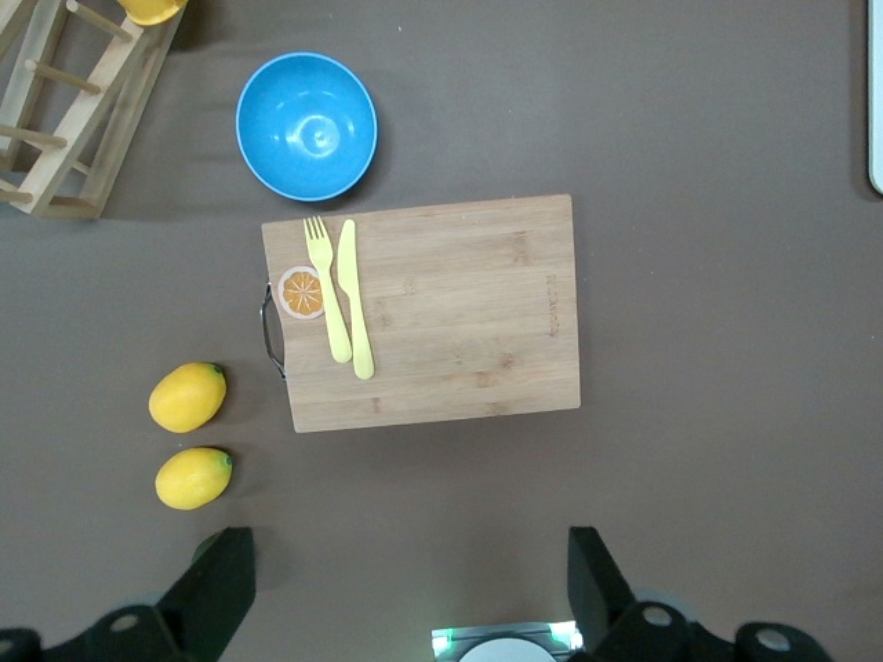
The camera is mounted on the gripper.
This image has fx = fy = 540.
(1) Forward distance along the tool axis, fingertips to the wooden cutting board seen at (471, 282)?
a: 42.3 centimeters
b: 20.4 centimeters
Solution: a
(2) Does the end effector have to travel left to line up with the wooden cutting board?
a: No
b: Yes
Solution: a
